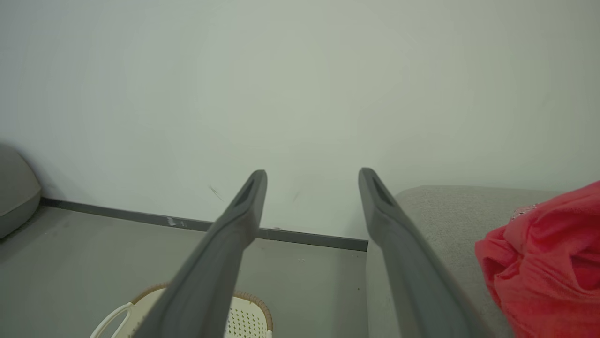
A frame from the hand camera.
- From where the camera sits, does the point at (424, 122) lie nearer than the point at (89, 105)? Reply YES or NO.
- YES.
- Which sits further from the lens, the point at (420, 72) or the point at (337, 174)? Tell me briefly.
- I'd go with the point at (337, 174).
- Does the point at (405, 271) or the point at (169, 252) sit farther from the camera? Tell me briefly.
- The point at (169, 252), it's more distant.
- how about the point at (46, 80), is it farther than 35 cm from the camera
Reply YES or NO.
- YES.
